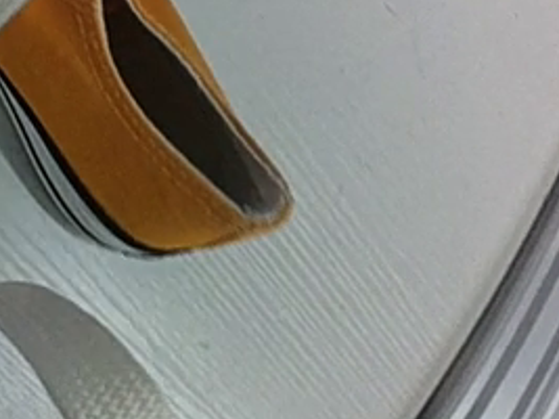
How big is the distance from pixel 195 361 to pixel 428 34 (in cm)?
19.8

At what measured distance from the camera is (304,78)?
30.3 cm

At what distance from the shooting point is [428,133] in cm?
34.3

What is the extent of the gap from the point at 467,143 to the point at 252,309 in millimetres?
151

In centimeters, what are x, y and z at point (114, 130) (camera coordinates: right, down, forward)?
(-4.7, -2.2, 19.7)

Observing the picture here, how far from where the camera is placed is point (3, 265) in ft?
0.743

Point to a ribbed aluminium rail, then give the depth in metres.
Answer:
(524, 344), 0.363 metres

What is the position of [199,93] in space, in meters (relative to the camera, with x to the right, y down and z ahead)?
(-0.023, -0.034, 0.206)

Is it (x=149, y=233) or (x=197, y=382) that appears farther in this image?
(x=197, y=382)

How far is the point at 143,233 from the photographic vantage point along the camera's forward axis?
0.216 m

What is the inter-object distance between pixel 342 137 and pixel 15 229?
0.148 metres

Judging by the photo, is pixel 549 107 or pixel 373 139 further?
pixel 549 107

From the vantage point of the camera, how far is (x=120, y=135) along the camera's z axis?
197mm

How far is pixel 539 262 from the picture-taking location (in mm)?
375

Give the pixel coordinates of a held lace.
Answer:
(74, 378)

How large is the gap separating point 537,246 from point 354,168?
0.135 meters

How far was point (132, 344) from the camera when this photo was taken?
0.252 metres

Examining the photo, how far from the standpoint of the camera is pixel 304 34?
0.998 ft

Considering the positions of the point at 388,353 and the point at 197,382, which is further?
the point at 388,353
